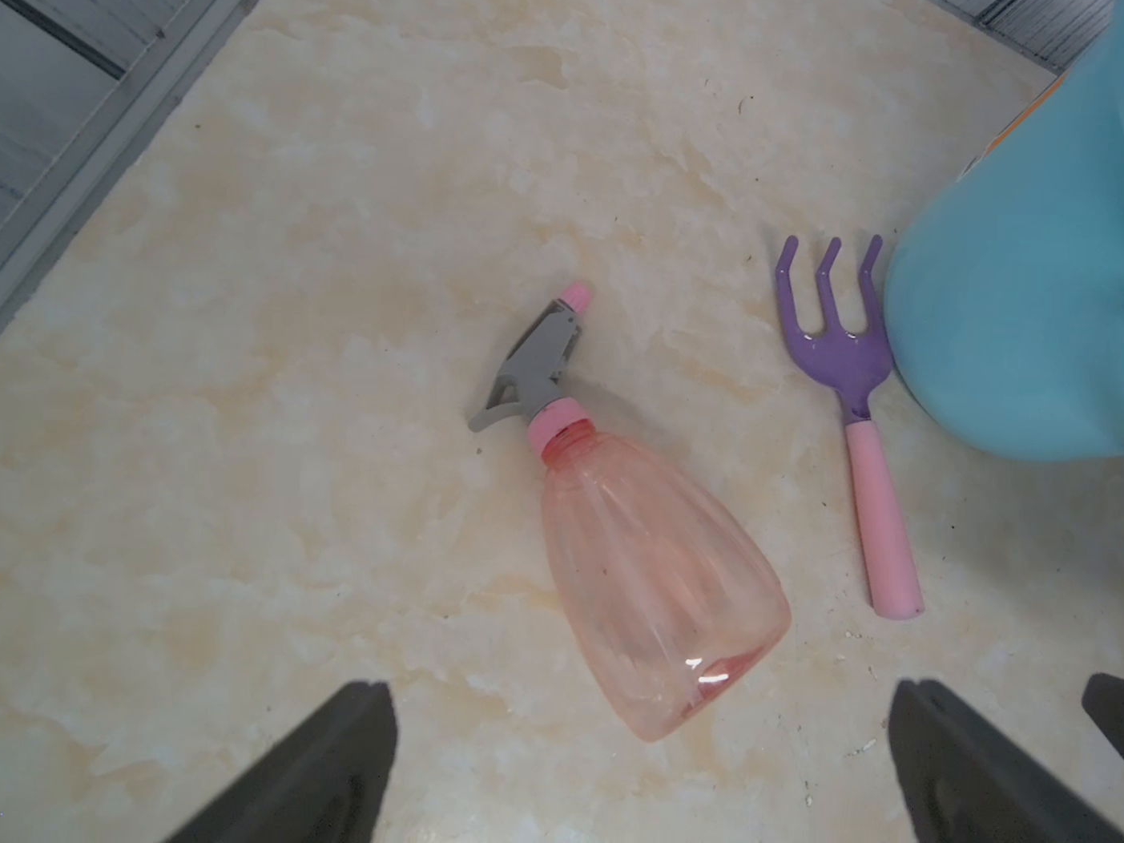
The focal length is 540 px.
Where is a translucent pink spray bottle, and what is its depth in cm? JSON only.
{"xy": [674, 604], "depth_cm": 20.3}
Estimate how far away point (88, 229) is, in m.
0.258
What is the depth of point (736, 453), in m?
0.305
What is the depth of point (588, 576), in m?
0.208
